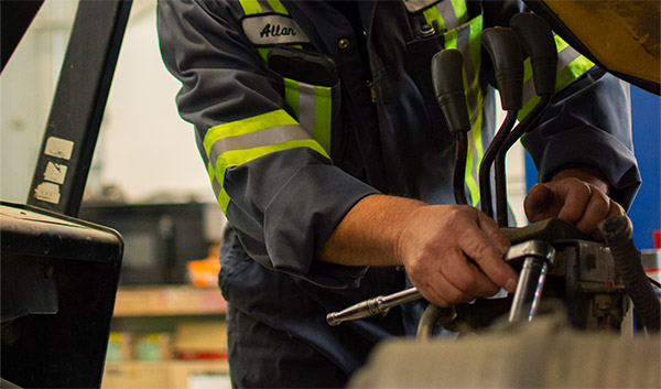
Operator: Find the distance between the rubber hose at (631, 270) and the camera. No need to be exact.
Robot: approx. 114 cm
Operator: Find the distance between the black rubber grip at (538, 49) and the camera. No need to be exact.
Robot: approx. 135 cm
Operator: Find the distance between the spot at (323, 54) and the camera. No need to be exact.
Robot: approx. 170 cm
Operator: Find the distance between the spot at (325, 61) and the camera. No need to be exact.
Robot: approx. 168 cm
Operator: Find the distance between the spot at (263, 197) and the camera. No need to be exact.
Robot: approx. 149 cm
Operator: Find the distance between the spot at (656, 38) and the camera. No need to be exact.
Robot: approx. 116 cm
